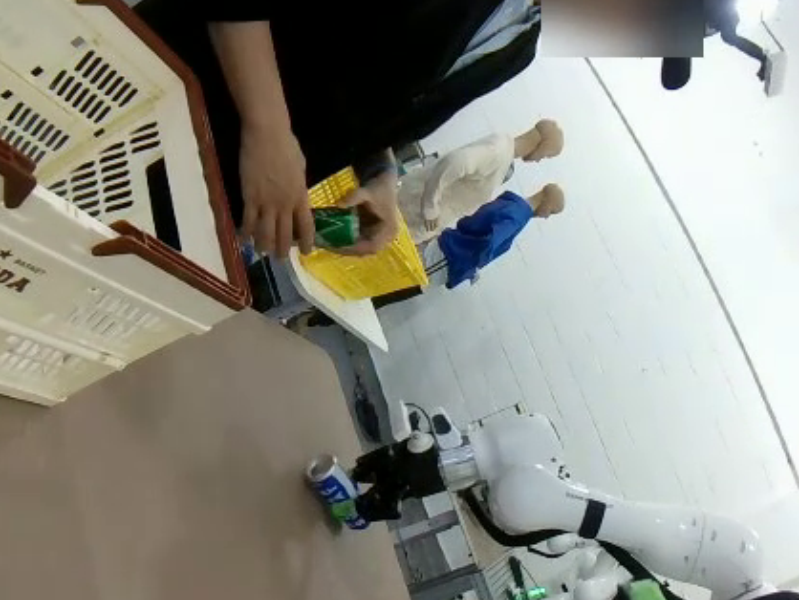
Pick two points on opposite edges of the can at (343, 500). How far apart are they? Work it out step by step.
Physical size ≈ 13.7 cm
Edges: (313, 459), (364, 529)
Size in the image = √((364 − 313)² + (529 − 459)²) = 87 px
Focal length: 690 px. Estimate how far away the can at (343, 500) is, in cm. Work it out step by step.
Distance from the camera = focal length × physical size ÷ size in the image = 690 × 13.7 ÷ 87 = 108.7 cm
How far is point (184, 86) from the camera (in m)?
0.543
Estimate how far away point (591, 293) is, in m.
3.843
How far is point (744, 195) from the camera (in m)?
3.566
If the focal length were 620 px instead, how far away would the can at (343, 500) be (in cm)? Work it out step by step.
Distance from the camera = focal length × physical size ÷ size in the image = 620 × 13.7 ÷ 87 = 97.6 cm
